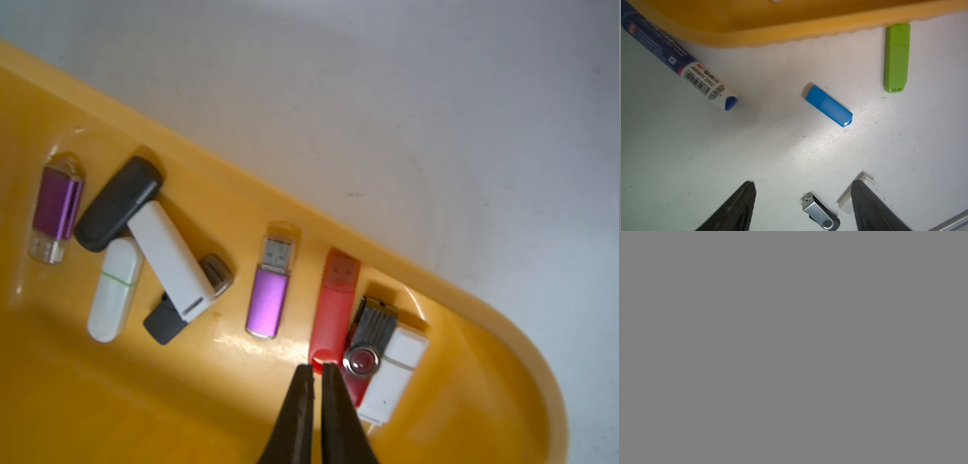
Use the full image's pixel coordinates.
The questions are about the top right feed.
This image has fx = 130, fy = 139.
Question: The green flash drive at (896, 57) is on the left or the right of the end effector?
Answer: Right.

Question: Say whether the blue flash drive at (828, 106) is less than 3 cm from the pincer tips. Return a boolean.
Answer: False

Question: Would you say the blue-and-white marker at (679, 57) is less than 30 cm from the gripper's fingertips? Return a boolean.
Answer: True

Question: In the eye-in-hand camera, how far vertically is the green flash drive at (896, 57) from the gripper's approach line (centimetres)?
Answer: Up: 7.6 cm.

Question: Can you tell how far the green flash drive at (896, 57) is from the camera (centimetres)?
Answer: Roughly 12.1 cm.

